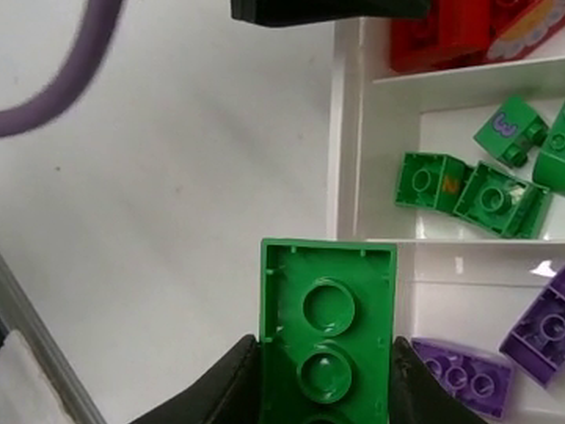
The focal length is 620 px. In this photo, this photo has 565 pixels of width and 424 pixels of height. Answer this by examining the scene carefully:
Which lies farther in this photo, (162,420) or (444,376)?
(444,376)

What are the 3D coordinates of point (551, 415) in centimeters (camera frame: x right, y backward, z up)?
(15.2, -32.2, -11.4)

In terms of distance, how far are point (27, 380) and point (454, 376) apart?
0.438m

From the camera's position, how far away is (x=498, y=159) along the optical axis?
0.330m

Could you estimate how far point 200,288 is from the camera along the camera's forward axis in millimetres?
492

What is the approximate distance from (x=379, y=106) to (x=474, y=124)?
2.59 inches

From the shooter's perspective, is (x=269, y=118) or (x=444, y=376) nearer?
(x=444, y=376)

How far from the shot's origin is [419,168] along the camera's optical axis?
366mm

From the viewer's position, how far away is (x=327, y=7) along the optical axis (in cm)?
28.3

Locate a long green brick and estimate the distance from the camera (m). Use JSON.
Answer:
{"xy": [324, 376], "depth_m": 0.142}

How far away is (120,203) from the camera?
0.557m

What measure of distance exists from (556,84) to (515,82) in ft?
0.070

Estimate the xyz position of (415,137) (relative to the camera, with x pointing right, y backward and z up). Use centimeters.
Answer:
(8.3, -38.2, 4.6)

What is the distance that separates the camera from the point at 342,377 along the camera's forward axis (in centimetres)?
14.1

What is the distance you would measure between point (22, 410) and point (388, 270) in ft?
1.861

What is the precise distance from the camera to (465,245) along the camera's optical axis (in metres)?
0.349

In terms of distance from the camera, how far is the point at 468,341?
35.8 cm

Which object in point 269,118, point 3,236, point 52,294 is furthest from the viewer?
point 3,236
